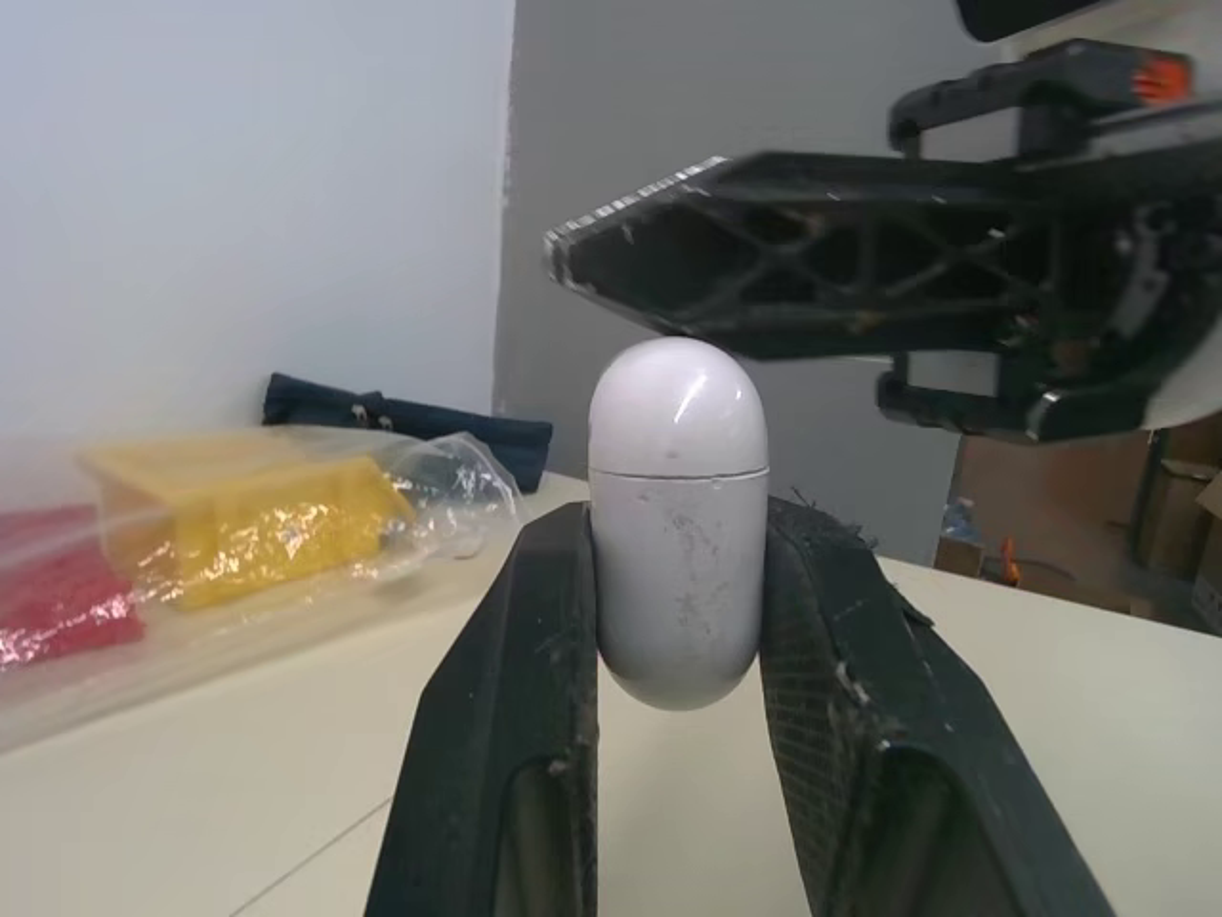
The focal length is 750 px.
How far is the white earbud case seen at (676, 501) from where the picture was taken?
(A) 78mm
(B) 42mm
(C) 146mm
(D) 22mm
(A)
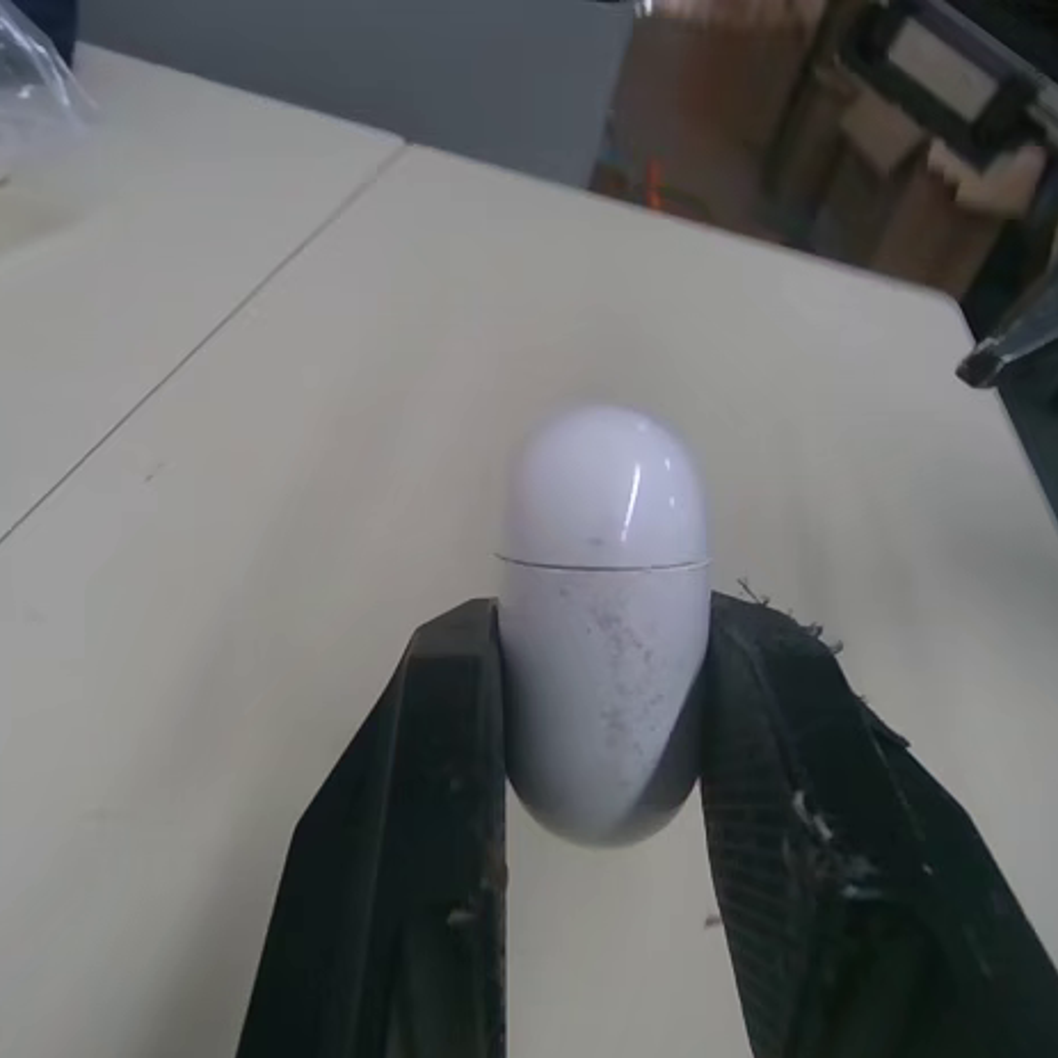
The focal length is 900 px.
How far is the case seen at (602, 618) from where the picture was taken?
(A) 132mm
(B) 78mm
(B)
